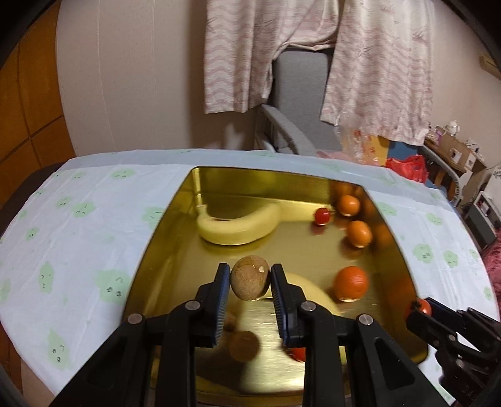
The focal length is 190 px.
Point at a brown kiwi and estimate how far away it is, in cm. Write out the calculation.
Location: (249, 275)
Edge pixels: (250, 255), (250, 301)
Apparent size = 301 − 255 = 46 px
True size ≈ 3.0 cm
Depth = focal length × true size / apparent size = 190 × 3.0 / 46 = 12.4 cm
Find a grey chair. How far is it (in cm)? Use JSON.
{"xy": [301, 103], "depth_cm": 79.6}
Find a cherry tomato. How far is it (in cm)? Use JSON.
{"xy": [322, 216], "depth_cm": 26.2}
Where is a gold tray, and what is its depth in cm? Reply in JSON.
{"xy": [171, 241], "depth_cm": 21.7}
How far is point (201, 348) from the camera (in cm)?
14.5
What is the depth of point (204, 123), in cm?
108.8
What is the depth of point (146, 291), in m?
0.158
